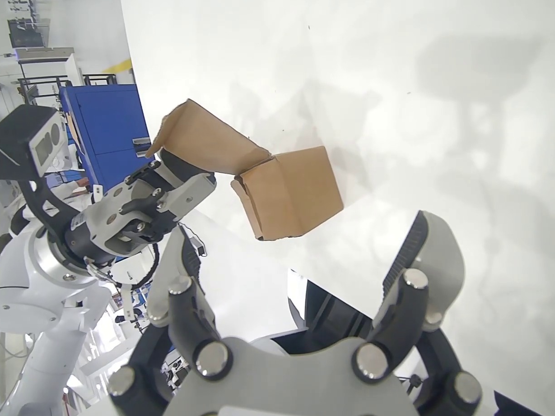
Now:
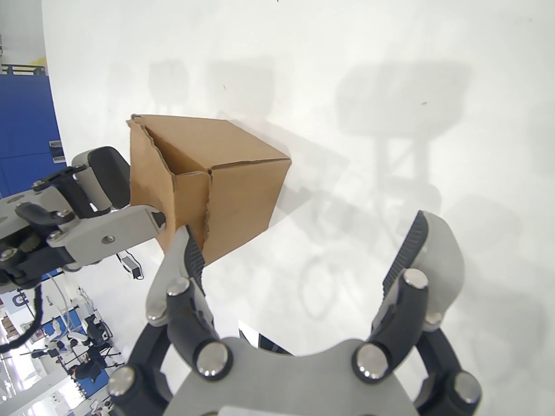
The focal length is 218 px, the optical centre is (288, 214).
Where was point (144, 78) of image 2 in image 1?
[217, 87]
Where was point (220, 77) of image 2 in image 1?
[272, 84]
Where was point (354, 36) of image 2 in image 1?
[361, 50]
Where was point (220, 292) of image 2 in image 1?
[273, 246]
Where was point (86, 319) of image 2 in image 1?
hidden
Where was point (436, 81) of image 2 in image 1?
[416, 77]
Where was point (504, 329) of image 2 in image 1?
[481, 256]
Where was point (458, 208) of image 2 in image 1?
[437, 165]
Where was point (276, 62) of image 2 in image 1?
[310, 71]
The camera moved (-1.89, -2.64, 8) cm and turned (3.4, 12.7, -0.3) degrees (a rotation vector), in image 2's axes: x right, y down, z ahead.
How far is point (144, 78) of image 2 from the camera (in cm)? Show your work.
In image 1: (217, 87)
Lens distortion: too large to triangulate
Depth ≈ 24.1 cm
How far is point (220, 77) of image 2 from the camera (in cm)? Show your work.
In image 1: (272, 84)
Lens distortion: small
With the camera's turn undone = (272, 84) rotated by (-3.4, -12.7, 0.3) degrees = (224, 96)
Shift in y = 96 - 77 = 19 px
Pixels from centre = 96 - 214 = -118 px
Depth = (focal length * move down - pixels from centre * move ahead) / shift = (218 * (-2.64) - (-118) * 8) / 19 = (-575.52 - (-944)) / 19 = 368.48 / 19 = 19.4 cm
